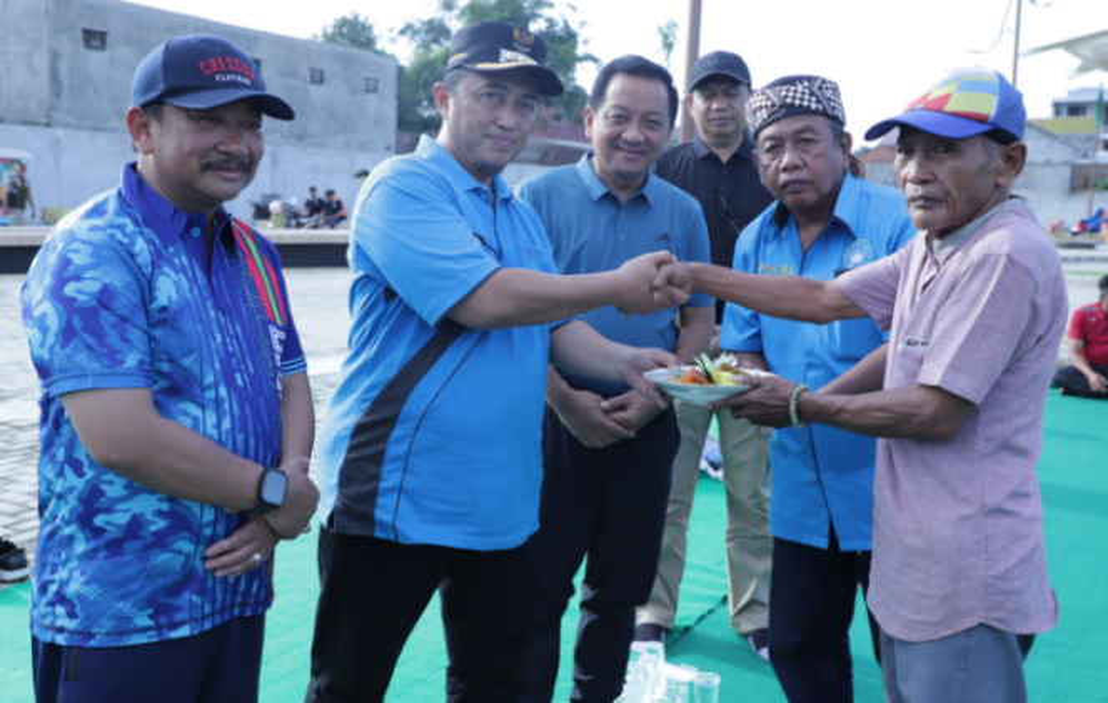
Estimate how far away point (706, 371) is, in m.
2.756
